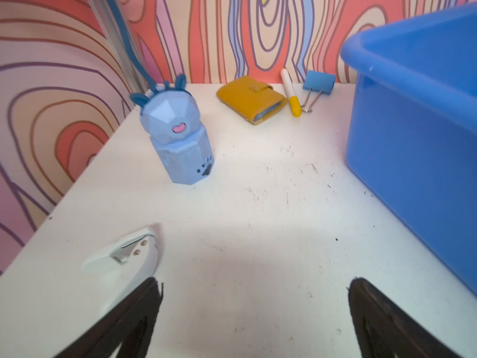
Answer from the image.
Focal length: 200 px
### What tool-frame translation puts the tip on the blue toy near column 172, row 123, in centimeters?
7.7 to the left, then 4.4 up, then 12.9 forward

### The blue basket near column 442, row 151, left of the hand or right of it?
right

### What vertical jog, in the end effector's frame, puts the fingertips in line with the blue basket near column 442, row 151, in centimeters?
4.1 up

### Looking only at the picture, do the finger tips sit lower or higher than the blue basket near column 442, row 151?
lower

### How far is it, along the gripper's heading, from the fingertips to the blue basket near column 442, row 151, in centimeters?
6.5

